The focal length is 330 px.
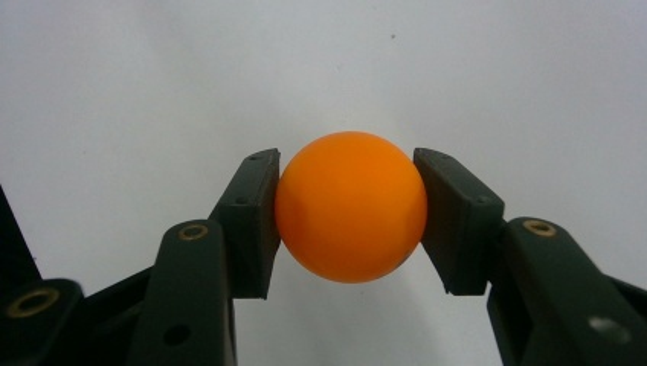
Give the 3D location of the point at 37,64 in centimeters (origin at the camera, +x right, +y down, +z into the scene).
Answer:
(-20.3, -8.5, 23.5)

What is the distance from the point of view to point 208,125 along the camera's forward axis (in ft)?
0.703

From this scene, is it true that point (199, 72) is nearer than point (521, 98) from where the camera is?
No

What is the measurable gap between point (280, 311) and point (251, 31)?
179 mm

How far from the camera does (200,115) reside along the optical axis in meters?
0.216

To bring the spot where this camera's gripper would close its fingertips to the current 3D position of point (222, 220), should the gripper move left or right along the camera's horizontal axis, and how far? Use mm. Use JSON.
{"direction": "left", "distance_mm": 33}

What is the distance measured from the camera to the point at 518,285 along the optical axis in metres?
0.065

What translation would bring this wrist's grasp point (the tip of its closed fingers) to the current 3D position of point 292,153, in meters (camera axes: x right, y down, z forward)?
(-0.028, -0.027, 0.094)

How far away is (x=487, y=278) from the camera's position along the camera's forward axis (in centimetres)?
8.2

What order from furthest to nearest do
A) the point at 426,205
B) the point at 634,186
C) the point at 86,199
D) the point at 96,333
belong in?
1. the point at 86,199
2. the point at 634,186
3. the point at 426,205
4. the point at 96,333

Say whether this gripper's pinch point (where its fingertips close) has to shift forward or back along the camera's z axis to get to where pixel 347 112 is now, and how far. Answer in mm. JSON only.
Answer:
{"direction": "forward", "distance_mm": 90}

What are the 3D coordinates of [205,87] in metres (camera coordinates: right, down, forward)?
(-0.076, -0.063, 0.216)

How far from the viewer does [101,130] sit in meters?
0.225

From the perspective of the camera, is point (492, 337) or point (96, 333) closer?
point (96, 333)

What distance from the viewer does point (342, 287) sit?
0.646 feet

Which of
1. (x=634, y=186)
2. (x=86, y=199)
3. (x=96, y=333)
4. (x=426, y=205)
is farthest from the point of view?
(x=86, y=199)

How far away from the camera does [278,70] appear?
210 mm

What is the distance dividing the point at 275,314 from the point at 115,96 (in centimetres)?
18.1

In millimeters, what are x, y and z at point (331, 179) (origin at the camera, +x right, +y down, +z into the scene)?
(3, -1, 89)

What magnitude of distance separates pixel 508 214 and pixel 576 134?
58mm

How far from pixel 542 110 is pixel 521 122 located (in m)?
0.013

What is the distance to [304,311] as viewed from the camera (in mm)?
199

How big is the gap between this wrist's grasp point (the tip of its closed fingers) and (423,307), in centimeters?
11.1

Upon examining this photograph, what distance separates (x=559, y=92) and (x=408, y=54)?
0.088m

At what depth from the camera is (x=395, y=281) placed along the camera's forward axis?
19.3cm

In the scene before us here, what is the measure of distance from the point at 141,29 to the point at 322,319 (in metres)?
0.226

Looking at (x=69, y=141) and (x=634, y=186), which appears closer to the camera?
(x=634, y=186)
